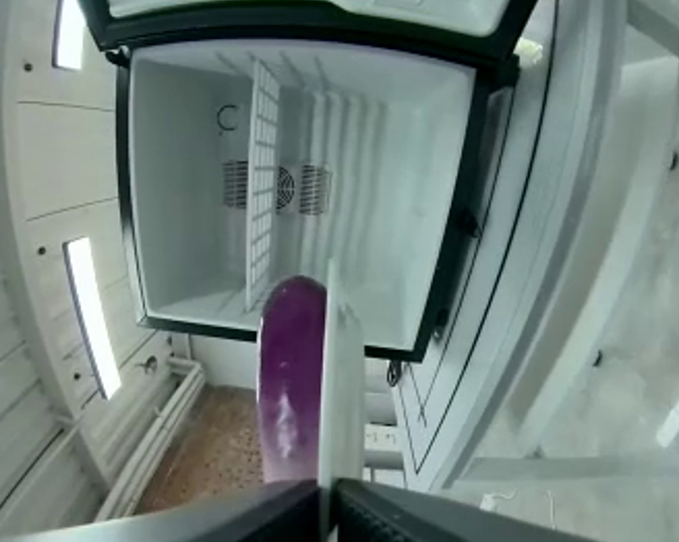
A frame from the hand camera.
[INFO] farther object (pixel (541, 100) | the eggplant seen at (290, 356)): pixel (541, 100)
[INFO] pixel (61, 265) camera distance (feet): 6.2
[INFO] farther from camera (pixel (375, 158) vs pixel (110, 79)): pixel (110, 79)
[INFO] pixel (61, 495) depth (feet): 5.3
